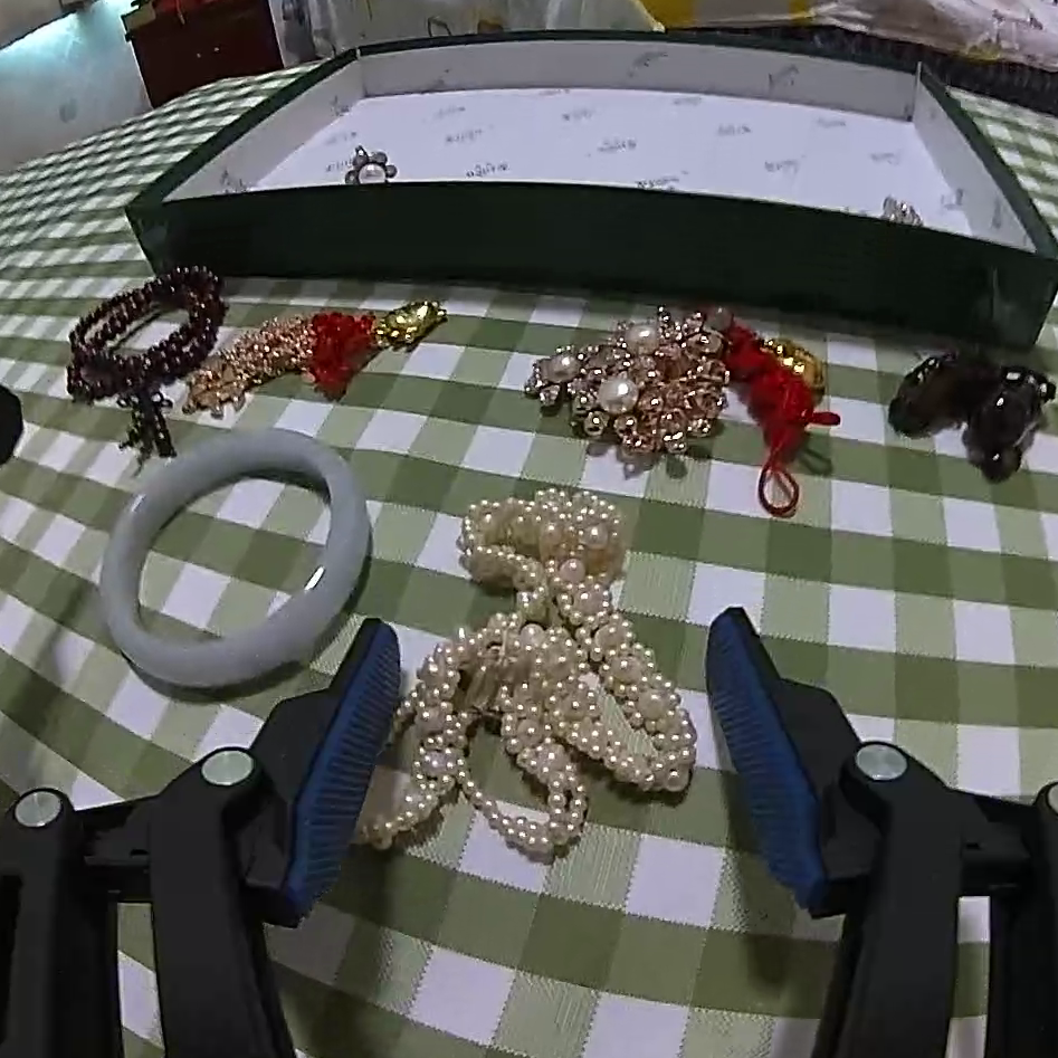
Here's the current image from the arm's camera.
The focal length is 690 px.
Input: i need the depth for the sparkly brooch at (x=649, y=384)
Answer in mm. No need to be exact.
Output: 163 mm.
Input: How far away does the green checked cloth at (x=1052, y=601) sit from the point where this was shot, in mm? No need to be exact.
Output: 122 mm.
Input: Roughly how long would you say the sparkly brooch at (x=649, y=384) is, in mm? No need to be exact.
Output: 50 mm.
